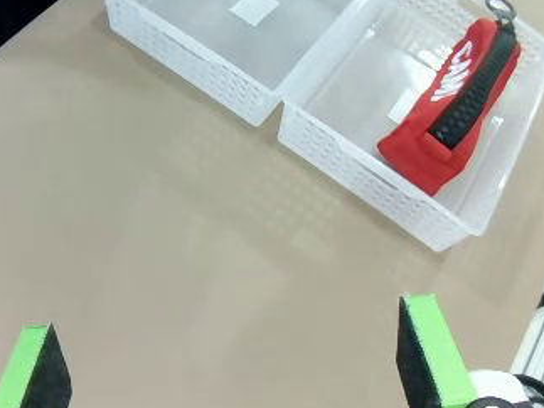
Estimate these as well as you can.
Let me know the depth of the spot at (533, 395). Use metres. I'd estimate 0.681 m.
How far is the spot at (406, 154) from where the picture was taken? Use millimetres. I'd estimate 567 mm.
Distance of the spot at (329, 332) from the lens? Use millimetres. Roughly 526 mm.
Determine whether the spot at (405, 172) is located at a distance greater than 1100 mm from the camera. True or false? false
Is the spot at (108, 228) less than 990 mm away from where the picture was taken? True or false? true
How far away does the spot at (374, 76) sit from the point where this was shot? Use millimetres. 656 mm from the camera.
